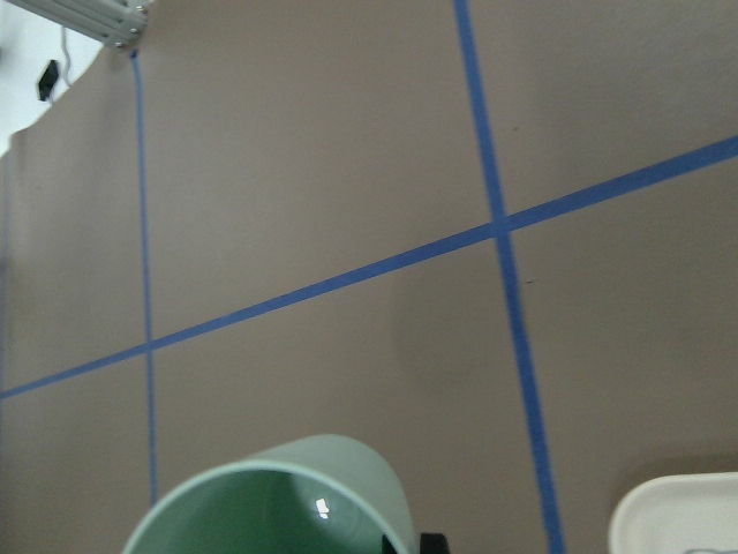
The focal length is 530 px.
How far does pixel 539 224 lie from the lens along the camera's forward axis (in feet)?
1.037

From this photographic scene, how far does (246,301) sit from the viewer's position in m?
0.471

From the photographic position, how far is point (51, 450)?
669mm

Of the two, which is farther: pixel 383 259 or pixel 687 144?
pixel 383 259

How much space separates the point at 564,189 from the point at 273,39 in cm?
31.0

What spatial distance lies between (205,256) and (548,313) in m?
0.334

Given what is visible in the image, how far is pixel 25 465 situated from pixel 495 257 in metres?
0.703

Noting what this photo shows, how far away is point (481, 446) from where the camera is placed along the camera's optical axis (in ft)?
1.064

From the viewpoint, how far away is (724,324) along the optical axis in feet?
0.841

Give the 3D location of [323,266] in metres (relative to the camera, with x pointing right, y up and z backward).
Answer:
(-0.035, 0.008, -0.419)

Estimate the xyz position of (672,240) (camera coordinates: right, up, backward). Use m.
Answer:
(0.156, 0.018, -0.273)

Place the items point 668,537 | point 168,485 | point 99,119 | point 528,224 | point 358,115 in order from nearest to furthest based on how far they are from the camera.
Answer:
point 668,537 → point 528,224 → point 358,115 → point 168,485 → point 99,119

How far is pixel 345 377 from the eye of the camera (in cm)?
39.4

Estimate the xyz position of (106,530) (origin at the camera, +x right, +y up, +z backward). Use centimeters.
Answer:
(-28.0, -27.2, -57.0)

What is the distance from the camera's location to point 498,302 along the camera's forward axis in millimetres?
327

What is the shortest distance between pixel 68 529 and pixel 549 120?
2.204ft

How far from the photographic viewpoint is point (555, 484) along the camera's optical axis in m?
0.296

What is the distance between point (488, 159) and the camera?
13.41 inches

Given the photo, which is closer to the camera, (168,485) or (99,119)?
(168,485)

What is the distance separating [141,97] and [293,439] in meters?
0.441

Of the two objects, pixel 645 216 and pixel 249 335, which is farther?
pixel 249 335

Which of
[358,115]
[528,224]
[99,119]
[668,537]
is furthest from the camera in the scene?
[99,119]

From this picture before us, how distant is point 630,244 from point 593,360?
66mm
